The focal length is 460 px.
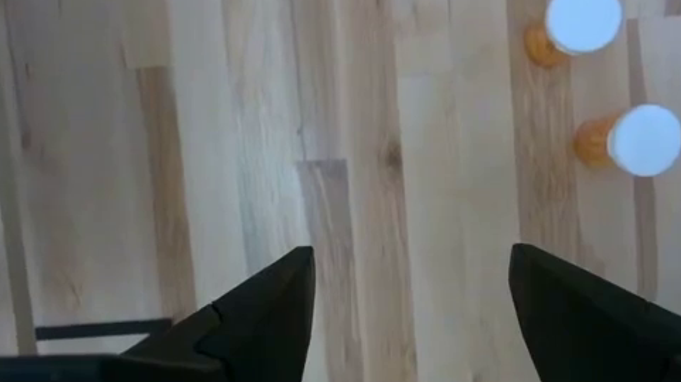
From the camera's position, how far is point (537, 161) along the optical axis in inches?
13.68

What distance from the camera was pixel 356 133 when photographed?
36.0 centimetres

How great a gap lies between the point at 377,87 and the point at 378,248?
0.416 ft

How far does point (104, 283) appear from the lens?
388mm

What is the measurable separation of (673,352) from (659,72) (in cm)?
36.2

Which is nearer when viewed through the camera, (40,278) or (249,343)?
(249,343)

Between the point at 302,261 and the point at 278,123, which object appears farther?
the point at 278,123

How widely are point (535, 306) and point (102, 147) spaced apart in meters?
0.377

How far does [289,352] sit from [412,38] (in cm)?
31.0

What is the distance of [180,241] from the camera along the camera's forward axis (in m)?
0.380

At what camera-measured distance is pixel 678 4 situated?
0.329m

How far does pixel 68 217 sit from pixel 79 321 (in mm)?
88

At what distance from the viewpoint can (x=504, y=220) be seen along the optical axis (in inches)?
13.90

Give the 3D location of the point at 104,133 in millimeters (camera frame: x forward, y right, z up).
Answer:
(380, -190, 46)

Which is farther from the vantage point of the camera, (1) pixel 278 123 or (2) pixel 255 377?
(1) pixel 278 123

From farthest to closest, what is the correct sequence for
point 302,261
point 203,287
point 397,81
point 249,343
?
1. point 203,287
2. point 397,81
3. point 302,261
4. point 249,343

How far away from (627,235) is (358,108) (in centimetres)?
23.4

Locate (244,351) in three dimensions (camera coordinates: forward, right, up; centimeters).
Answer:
(6.5, -1.3, -2.3)

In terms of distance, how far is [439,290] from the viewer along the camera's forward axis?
0.362 m

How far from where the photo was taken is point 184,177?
376 millimetres

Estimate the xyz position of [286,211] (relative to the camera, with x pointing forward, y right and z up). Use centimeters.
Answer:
(37.0, -4.2, -1.6)

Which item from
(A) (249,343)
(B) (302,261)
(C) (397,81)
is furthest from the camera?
(C) (397,81)

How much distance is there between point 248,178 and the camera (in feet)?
1.217
